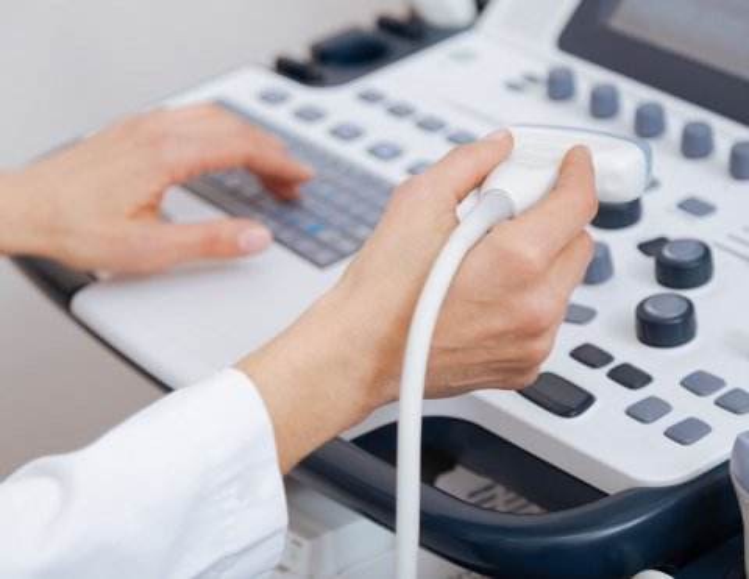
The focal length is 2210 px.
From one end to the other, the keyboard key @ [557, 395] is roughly 3.4 cm.
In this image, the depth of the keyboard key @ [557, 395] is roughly 104.4 cm.
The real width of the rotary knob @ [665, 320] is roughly 2.9 cm.
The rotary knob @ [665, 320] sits 105.8 cm from the camera.
